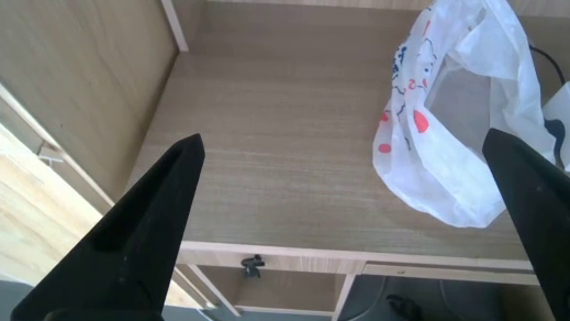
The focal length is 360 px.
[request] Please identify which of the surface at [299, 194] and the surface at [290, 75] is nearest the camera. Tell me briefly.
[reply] That would be the surface at [299, 194].
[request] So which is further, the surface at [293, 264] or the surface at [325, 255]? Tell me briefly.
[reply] The more distant is the surface at [293, 264].
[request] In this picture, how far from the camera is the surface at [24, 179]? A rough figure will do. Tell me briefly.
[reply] 0.42 m.
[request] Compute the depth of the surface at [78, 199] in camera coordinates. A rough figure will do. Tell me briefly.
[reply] Looks like 0.45 m.
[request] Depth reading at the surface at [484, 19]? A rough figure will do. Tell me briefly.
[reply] It's 0.50 m away.
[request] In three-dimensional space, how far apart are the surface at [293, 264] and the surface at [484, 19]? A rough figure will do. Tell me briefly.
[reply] The distance is about 0.44 m.
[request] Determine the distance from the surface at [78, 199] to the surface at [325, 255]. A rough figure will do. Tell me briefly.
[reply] My estimate is 0.30 m.
